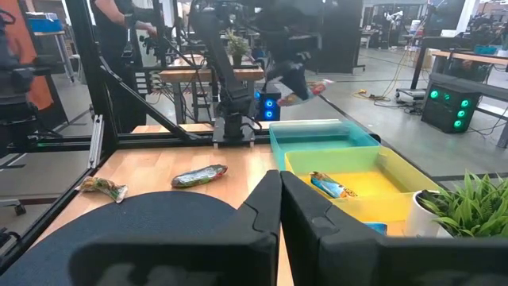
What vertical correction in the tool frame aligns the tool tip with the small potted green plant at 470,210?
Down by 138 millimetres.
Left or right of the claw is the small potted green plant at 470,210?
Right.
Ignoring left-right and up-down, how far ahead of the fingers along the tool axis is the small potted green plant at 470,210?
173 millimetres.
